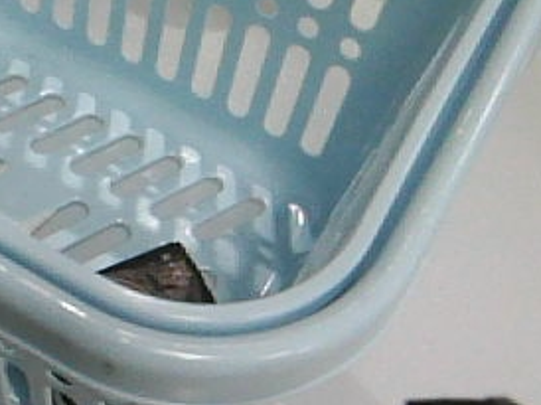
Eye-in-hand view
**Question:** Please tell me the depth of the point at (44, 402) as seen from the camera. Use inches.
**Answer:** 12.8in

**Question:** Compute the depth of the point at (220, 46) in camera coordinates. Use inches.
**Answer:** 17.3in

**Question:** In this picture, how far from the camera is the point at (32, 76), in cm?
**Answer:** 46.4cm

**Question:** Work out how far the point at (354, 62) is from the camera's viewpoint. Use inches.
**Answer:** 15.4in

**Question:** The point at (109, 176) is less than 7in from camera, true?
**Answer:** No

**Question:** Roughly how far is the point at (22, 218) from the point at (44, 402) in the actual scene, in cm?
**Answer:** 11.4cm

